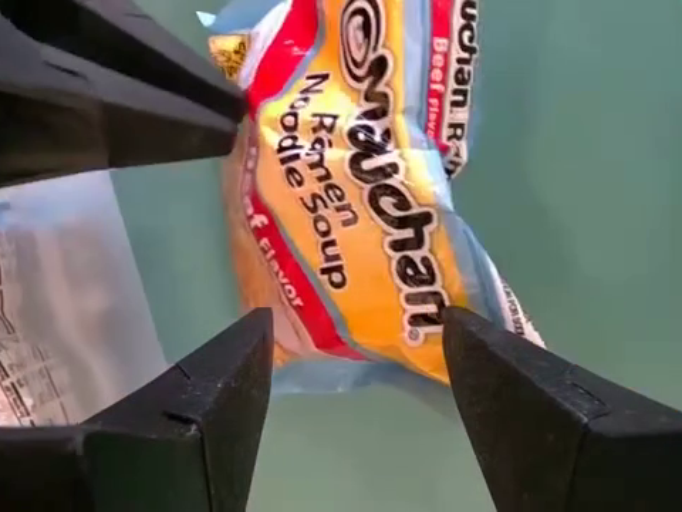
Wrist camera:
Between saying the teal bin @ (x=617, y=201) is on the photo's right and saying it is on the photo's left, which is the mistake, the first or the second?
the second

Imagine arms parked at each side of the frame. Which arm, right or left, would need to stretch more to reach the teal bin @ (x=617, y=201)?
left

